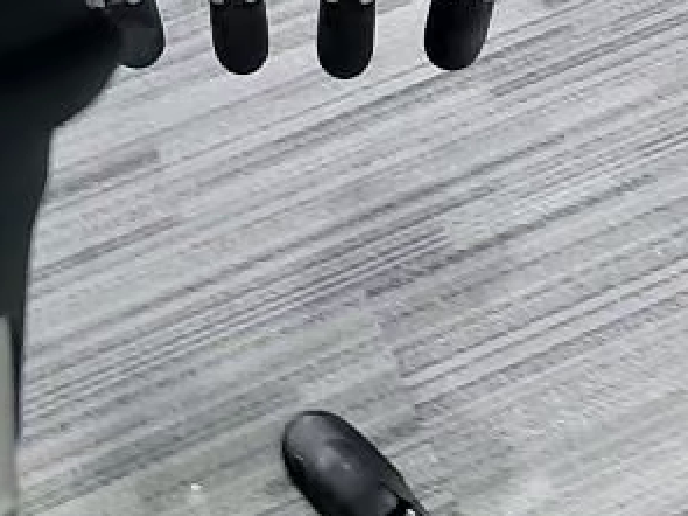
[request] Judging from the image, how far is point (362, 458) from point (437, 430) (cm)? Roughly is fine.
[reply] 7 centimeters
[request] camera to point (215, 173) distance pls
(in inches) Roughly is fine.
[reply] 26 inches
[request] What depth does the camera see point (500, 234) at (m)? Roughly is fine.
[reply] 0.65 meters
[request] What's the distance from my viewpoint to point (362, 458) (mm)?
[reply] 574 millimeters
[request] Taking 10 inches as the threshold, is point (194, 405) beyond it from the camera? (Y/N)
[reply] Y
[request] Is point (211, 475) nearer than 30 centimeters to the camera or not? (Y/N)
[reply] N
